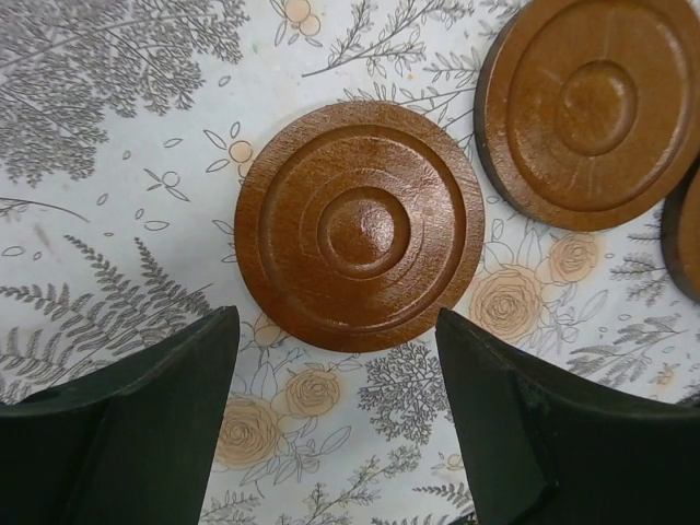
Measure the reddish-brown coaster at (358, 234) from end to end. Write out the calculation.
True size: about 10.9 cm
Opposite edges: (359, 102), (359, 351)
Size in the image = 351 - 102 = 249 px
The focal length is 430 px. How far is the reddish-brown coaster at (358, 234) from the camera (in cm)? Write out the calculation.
Distance = focal length * true size / size in the image = 430 * 10.9 / 249 = 18.8 cm
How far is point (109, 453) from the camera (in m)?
0.068
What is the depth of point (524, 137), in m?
0.186
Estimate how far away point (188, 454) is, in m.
0.103
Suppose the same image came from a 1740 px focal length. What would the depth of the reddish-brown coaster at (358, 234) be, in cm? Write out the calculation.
Distance = focal length * true size / size in the image = 1740 * 10.9 / 249 = 76.2 cm
